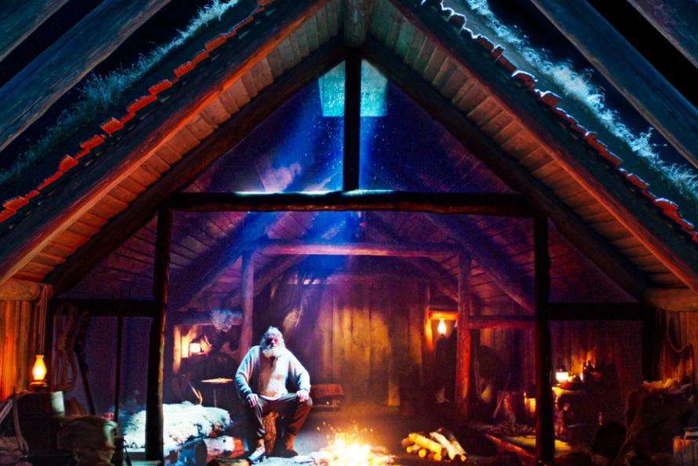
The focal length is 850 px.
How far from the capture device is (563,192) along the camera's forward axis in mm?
8285

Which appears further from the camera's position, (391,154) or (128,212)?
(391,154)

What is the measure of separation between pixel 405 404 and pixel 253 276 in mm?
3755

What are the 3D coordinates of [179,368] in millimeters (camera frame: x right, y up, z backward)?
(-2710, -2164, -13943)

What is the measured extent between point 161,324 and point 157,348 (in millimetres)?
272

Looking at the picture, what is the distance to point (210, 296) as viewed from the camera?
47.4 ft

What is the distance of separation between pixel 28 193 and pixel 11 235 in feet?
1.72

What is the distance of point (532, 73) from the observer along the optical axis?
20.7ft

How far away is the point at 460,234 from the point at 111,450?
19.4 ft

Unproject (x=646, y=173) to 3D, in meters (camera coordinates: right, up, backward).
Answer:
(2.21, 0.45, -6.16)

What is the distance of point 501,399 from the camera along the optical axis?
41.8ft

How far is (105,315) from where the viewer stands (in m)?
10.3

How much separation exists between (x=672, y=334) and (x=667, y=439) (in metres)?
1.02

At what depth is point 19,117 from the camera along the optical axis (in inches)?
228

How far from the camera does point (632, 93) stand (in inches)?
222

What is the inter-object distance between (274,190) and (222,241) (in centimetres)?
163

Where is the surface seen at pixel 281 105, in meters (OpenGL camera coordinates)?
(-0.76, 1.47, -9.67)

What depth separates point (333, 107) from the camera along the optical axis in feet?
35.3

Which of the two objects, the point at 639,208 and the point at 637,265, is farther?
the point at 637,265

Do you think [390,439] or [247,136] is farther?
[390,439]

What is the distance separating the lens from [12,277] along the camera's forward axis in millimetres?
7547

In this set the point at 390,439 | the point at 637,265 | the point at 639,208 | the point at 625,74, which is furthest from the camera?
the point at 390,439

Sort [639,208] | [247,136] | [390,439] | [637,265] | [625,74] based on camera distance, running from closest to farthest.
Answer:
[625,74] → [639,208] → [637,265] → [247,136] → [390,439]
